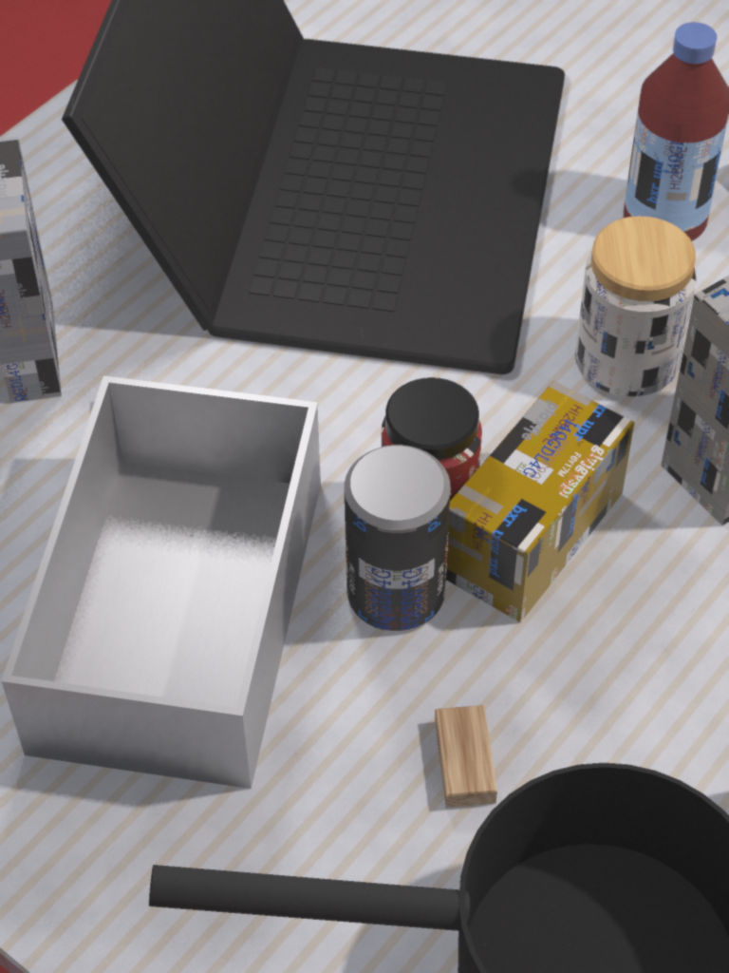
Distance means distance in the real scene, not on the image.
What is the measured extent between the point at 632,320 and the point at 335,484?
235 millimetres

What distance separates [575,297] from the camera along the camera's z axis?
139.5cm

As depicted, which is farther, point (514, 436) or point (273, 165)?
point (273, 165)

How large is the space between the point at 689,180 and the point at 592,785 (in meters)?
0.523

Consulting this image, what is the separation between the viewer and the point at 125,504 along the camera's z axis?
1275 millimetres

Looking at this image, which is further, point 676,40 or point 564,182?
point 564,182

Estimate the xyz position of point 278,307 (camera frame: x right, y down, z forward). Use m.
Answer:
(-0.064, -0.134, 1.375)

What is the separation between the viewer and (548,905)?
42.89 inches

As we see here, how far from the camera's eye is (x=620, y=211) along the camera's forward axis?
1.452 meters

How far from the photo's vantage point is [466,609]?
1223 mm

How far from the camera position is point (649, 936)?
3.533ft

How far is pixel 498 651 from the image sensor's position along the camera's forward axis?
1.203 metres

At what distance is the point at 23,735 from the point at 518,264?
0.532m

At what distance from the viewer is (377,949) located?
1077 millimetres

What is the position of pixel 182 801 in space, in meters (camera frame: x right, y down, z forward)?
(-0.113, 0.195, 1.138)

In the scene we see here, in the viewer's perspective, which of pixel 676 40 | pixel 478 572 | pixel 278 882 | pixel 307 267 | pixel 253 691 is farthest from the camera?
pixel 307 267

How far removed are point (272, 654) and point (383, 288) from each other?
1.139ft
